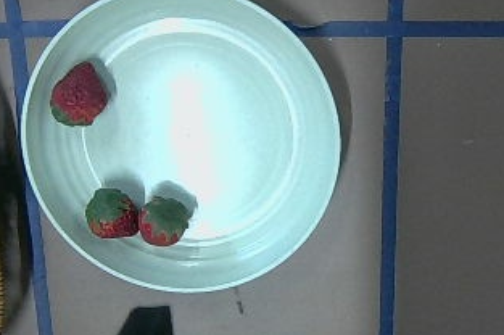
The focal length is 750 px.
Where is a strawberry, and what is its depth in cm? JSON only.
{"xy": [79, 99], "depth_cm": 44.8}
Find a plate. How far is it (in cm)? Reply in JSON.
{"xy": [219, 121], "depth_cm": 48.1}
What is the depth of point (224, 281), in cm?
48.8
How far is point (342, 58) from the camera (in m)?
0.48
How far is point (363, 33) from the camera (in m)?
0.47
